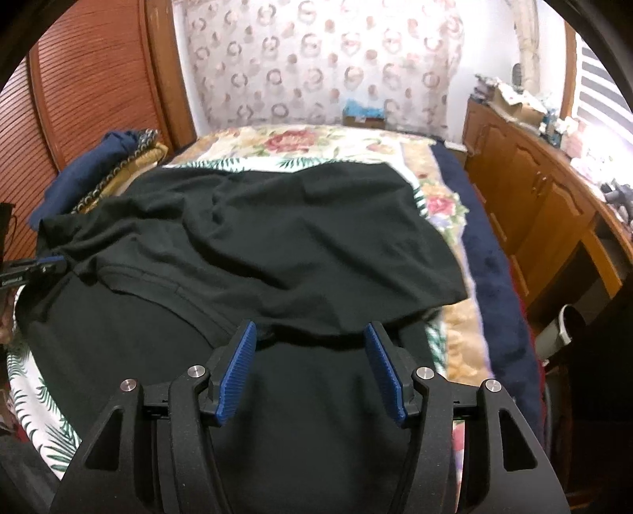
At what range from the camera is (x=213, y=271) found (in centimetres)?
19.7

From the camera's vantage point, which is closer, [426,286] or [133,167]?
[426,286]

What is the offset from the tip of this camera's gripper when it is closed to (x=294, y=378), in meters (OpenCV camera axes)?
(-0.011, 0.035, 0.008)

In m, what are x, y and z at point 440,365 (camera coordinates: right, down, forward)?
(0.089, 0.072, 0.140)

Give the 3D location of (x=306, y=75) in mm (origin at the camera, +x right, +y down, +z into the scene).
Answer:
(-42, -1488, 1533)

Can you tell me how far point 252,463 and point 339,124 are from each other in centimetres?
215.9

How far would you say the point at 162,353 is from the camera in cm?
14.8

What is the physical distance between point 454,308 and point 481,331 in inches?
3.24

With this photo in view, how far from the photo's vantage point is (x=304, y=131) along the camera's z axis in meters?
1.207

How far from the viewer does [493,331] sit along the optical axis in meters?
0.394

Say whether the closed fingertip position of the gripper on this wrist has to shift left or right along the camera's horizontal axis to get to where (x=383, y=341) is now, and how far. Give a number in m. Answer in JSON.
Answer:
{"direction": "right", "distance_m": 0.030}

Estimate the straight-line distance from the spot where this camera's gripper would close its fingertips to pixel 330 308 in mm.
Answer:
30

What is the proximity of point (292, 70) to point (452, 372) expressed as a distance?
6.981ft

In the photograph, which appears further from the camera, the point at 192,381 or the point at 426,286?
the point at 426,286

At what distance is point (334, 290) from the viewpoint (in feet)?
0.541

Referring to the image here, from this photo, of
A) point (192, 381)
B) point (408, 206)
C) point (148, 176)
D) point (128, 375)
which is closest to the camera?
point (192, 381)

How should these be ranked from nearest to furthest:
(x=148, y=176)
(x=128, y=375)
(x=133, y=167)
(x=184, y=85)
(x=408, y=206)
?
(x=128, y=375)
(x=408, y=206)
(x=148, y=176)
(x=133, y=167)
(x=184, y=85)

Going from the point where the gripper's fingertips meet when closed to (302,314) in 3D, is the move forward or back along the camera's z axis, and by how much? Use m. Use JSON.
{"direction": "forward", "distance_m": 0.030}

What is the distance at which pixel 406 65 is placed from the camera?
1301 millimetres

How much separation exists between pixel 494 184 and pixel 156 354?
178.4 cm

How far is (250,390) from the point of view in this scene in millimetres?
133

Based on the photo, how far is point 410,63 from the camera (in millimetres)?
1281

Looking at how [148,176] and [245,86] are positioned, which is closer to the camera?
[148,176]

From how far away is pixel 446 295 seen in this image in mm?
155

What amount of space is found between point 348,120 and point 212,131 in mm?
1347

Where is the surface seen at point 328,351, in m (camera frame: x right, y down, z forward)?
(0.011, 0.057, 0.145)

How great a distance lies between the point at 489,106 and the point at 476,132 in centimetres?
28.9
